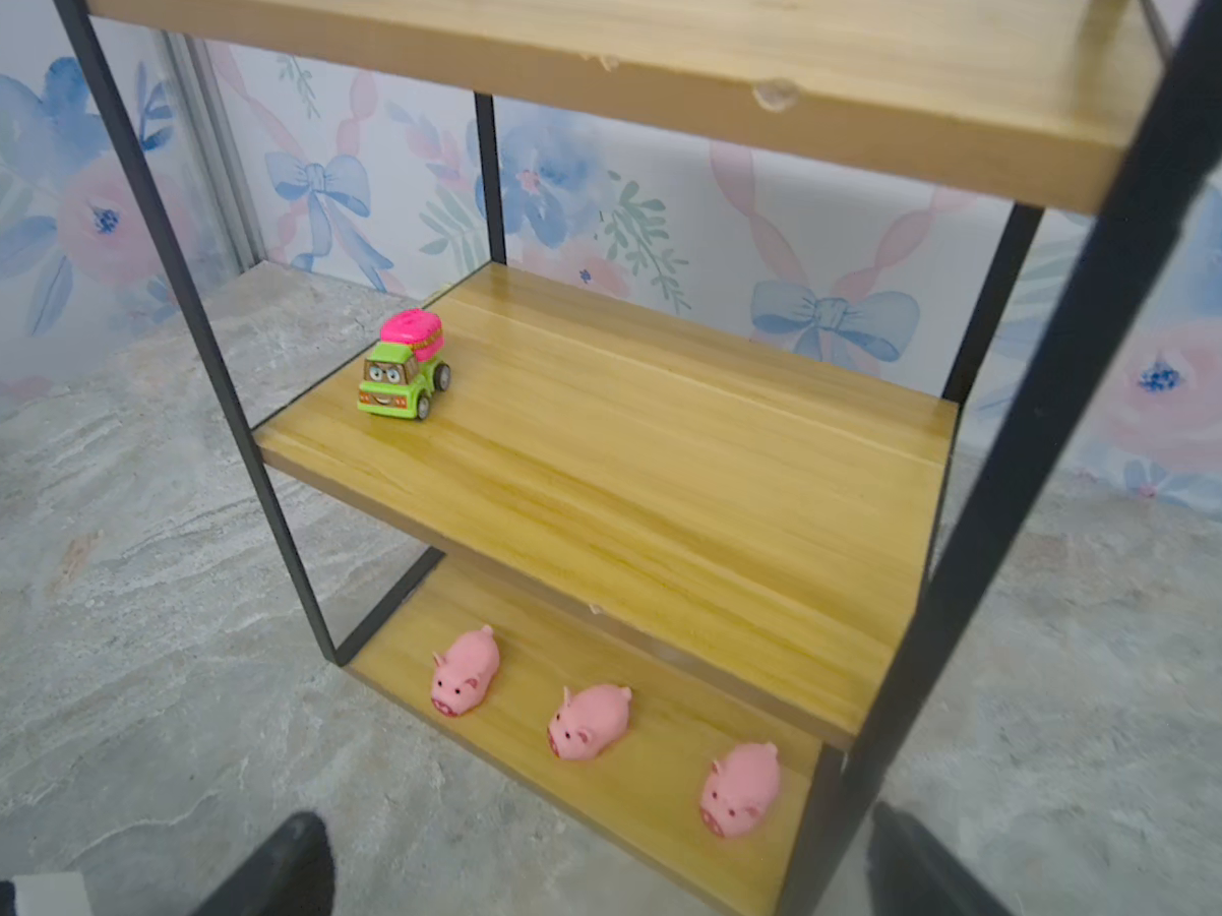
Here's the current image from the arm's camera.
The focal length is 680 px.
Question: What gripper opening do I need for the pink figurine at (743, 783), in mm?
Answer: 39 mm

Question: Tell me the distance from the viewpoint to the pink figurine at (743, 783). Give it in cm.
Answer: 34.5 cm

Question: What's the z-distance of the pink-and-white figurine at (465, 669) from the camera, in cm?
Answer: 39.0 cm

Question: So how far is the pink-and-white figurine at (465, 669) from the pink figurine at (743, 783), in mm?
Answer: 161 mm

